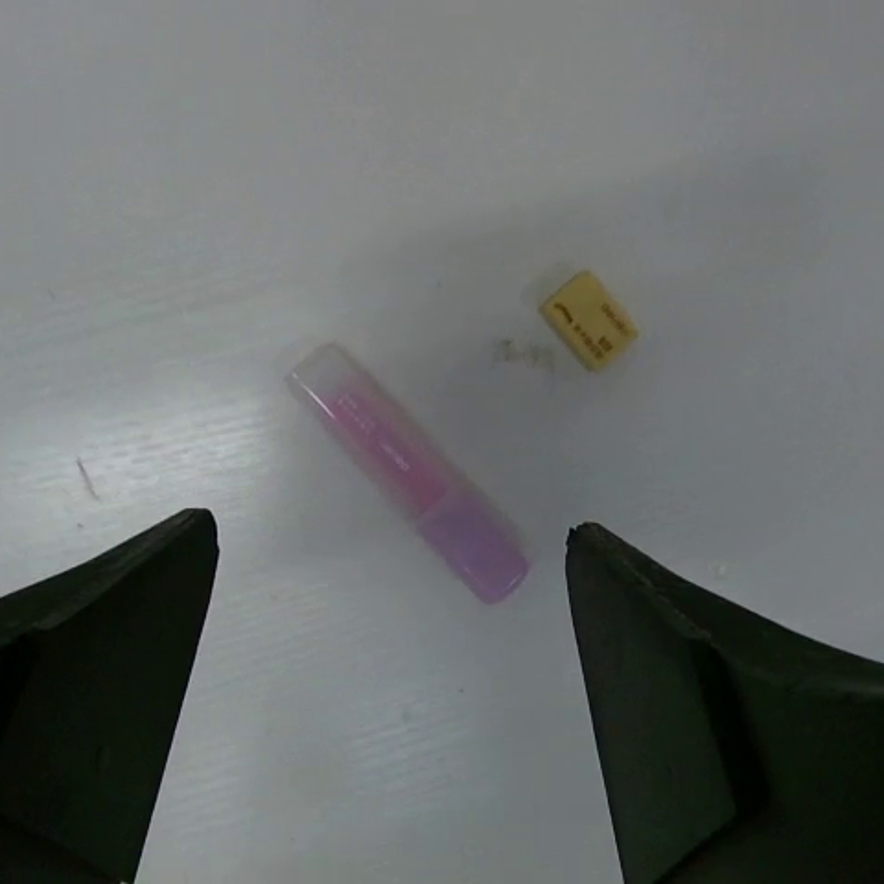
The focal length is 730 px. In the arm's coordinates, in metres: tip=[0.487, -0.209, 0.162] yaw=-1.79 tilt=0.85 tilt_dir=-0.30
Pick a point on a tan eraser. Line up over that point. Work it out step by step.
Tan eraser: pixel (590, 319)
Where the gripper would land: (372, 479)
Offset right in the picture ~ 0.082 m
Offset up in the picture ~ 0.062 m
Picture right, in the arm's axes = (cos(yaw), sin(yaw)) = (cos(-1.79), sin(-1.79)) = (-0.217, -0.976)
Picture up, in the arm's axes = (-sin(yaw), cos(yaw)) = (0.976, -0.217)
Move = offset right * picture right + offset up * picture up = 0.082 * (-0.217, -0.976) + 0.062 * (0.976, -0.217) = (0.043, -0.093) m
New position = tip + move = (0.487, -0.209) + (0.043, -0.093) = (0.530, -0.302) m
Length of the move = sqrt(0.043**2 + (-0.093)**2) = 0.102 m
Lined up before the move (within 0.02 m)? 0.102 >= 0.02, so no
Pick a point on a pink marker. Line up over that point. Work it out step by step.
Pink marker: pixel (407, 476)
Where the gripper would land: (372, 479)
Offset right in the picture ~ 0.014 m
Offset up in the picture ~ 0.001 m
Picture right, in the arm's axes = (cos(yaw), sin(yaw)) = (cos(-1.79), sin(-1.79)) = (-0.217, -0.976)
Picture up, in the arm's axes = (-sin(yaw), cos(yaw)) = (0.976, -0.217)
Move = offset right * picture right + offset up * picture up = 0.014 * (-0.217, -0.976) + 0.001 * (0.976, -0.217) = (-0.002, -0.014) m
New position = tip + move = (0.487, -0.209) + (-0.002, -0.014) = (0.485, -0.223) m
Length of the move = sqrt((-0.002)**2 + (-0.014)**2) = 0.014 m
Lined up before the move (within 0.02 m)? 0.014 < 0.02, so yes
